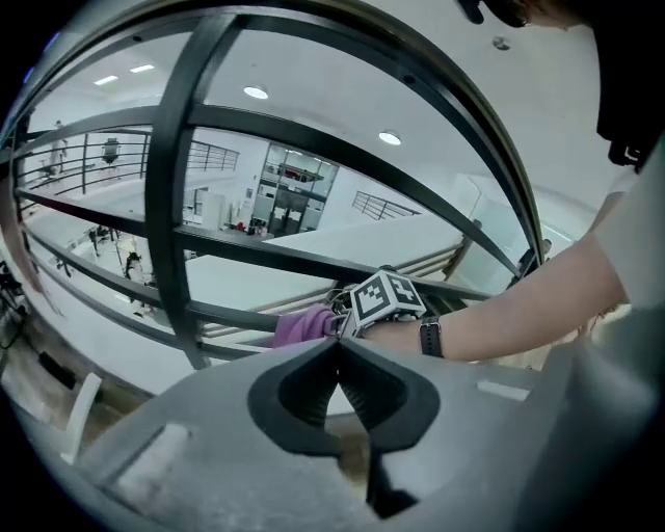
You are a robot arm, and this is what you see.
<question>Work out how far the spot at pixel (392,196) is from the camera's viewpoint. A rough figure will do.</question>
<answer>5.0 m</answer>
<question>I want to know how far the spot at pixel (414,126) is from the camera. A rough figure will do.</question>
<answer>3.3 m</answer>
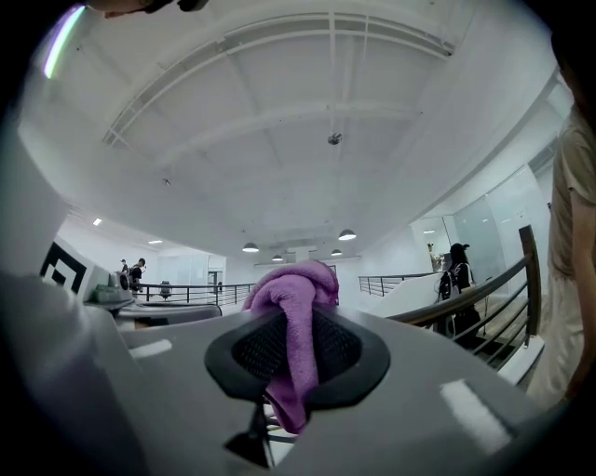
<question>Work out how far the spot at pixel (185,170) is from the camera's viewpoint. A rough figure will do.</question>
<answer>2.5 m</answer>
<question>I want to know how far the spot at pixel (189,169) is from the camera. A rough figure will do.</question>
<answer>2.5 m</answer>
